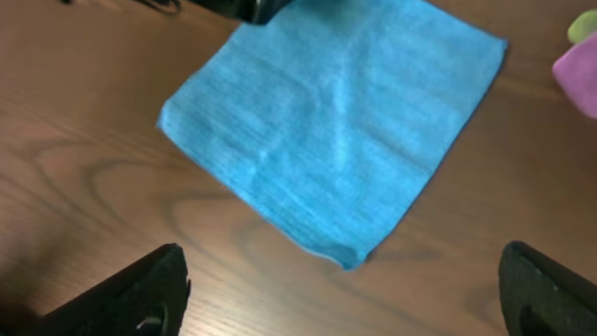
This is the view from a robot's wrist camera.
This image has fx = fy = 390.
Q1. Tell me whether the jaws would still fall short of the blue cloth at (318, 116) once pushed 130 mm along their axis.
(A) Yes
(B) No
A1. A

Q2. Looking at the image, is the blue cloth situated on the gripper's left or right?
(A) left
(B) right
A2. A

